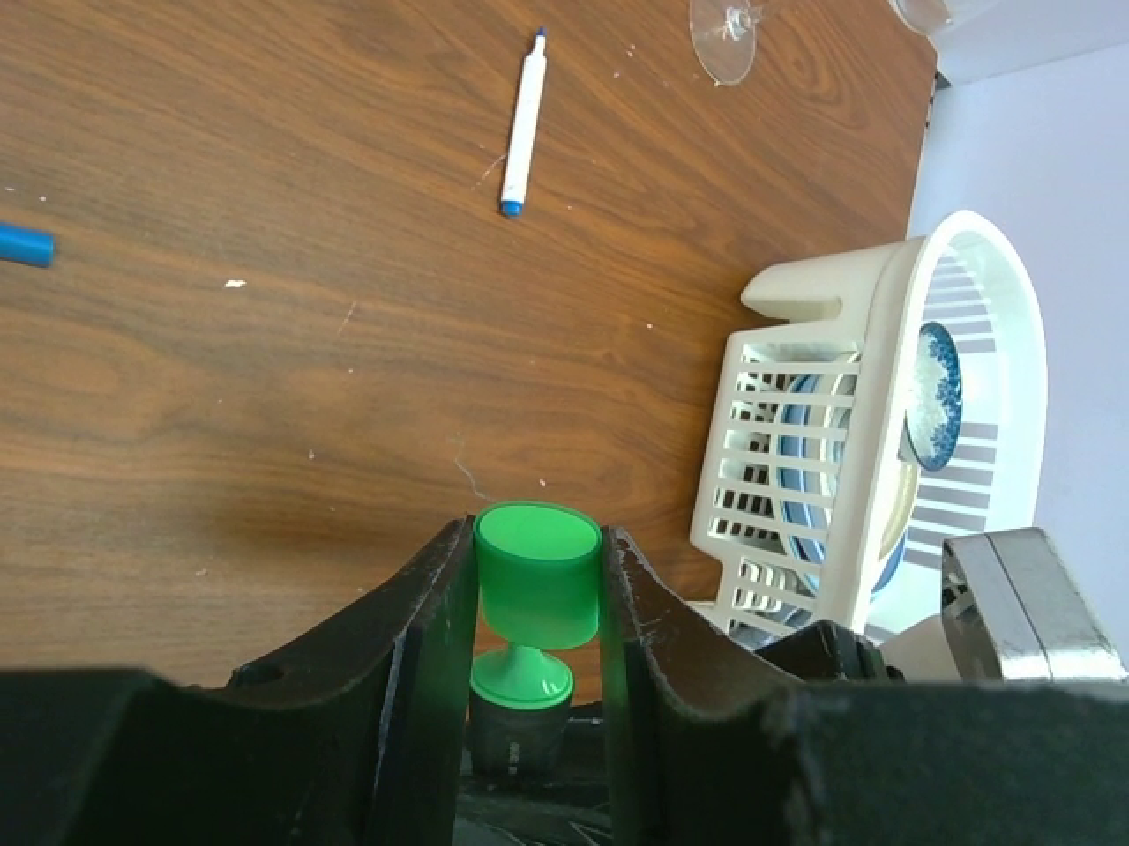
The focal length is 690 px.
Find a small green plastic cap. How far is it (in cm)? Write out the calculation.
Location: (538, 547)
Endpoints: (538, 503), (538, 645)
Size in the image = 645 - 503 = 142 px
True size: about 3.0 cm
Distance from the camera = focal length * true size / size in the image = 690 * 3.0 / 142 = 14.6 cm
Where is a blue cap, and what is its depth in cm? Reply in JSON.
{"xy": [37, 245], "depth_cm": 25.4}
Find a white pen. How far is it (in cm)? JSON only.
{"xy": [519, 157], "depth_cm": 39.6}
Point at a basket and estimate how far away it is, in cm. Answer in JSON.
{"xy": [856, 307], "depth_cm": 44.9}
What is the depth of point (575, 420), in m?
0.46
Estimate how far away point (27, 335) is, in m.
0.26
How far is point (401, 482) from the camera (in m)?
0.38
